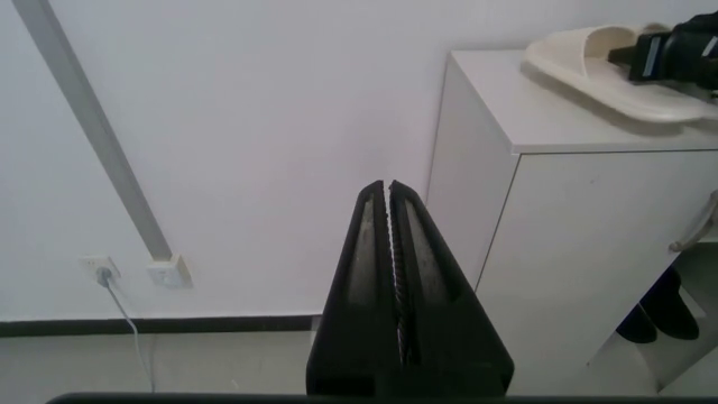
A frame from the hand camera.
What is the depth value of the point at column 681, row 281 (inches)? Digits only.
26.2

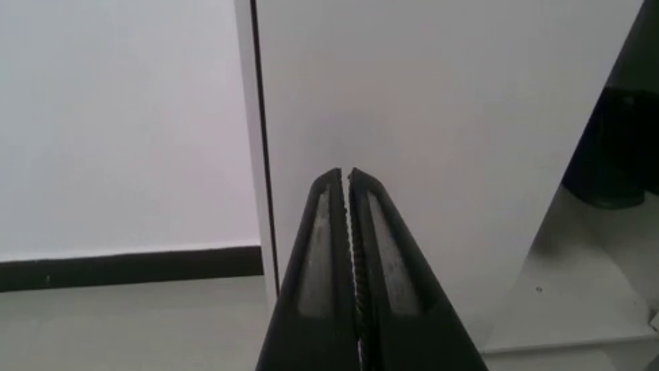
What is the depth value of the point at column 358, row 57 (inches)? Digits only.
10.0

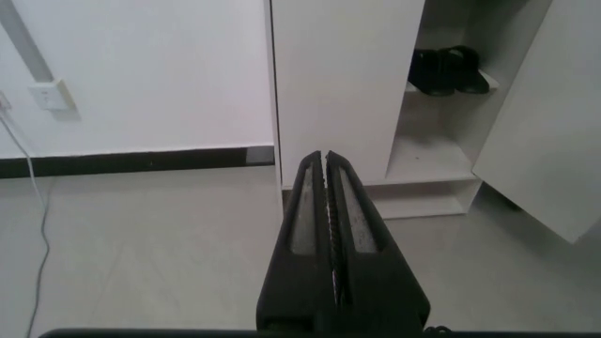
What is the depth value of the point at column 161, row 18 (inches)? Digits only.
26.1

